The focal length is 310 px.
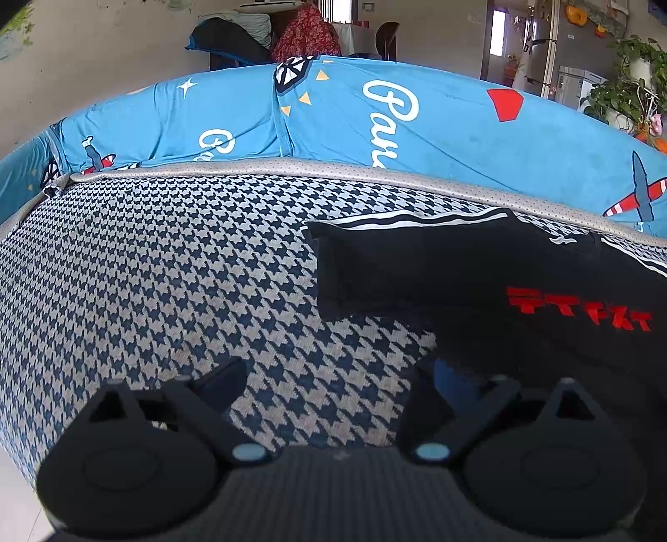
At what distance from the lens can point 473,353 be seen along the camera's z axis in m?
0.228

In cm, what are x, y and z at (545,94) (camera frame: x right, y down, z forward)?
(144.0, -135.5, 150.6)

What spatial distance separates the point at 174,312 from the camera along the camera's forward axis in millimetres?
275

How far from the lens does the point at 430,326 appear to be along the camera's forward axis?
251mm

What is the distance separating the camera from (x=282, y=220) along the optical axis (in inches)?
14.32

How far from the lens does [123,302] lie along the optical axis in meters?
0.281

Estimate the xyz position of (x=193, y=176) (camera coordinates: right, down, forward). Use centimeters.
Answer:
(-25.7, -19.5, 47.3)

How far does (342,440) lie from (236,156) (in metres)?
0.468

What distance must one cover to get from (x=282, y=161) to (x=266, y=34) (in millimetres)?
1713

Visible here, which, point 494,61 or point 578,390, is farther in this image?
point 494,61

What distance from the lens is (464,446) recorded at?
0.201 feet

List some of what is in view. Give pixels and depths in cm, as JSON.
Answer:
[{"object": "blue backrest", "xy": [417, 124], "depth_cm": 40.0}, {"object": "houndstooth cushion", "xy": [166, 271], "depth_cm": 31.1}, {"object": "black shirt", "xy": [479, 267], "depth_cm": 29.6}]

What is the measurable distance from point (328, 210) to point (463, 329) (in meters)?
0.218

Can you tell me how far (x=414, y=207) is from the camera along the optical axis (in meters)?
0.381

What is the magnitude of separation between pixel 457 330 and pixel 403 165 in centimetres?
28.9

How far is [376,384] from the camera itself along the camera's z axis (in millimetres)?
226

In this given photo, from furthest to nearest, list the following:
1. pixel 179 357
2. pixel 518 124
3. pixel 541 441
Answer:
pixel 518 124, pixel 179 357, pixel 541 441
